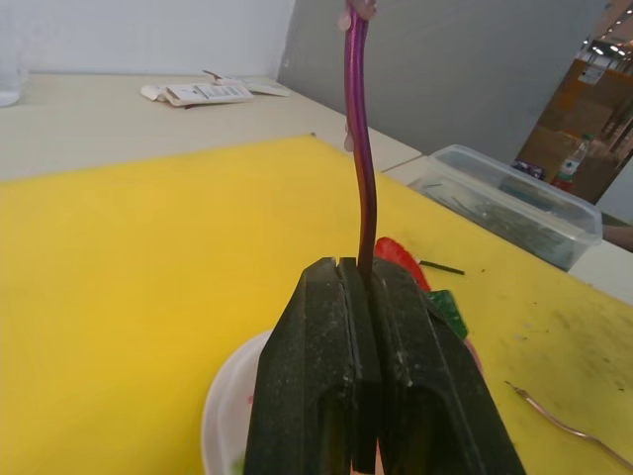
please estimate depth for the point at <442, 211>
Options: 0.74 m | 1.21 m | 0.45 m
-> 0.45 m
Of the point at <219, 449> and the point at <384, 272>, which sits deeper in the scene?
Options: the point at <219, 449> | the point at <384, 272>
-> the point at <219, 449>
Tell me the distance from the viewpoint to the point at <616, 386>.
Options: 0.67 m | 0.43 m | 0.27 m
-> 0.27 m
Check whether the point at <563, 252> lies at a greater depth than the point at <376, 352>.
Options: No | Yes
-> Yes
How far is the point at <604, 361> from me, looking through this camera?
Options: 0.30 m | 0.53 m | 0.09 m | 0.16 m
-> 0.30 m
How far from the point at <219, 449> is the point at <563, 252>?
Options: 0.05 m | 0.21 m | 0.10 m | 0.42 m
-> 0.42 m
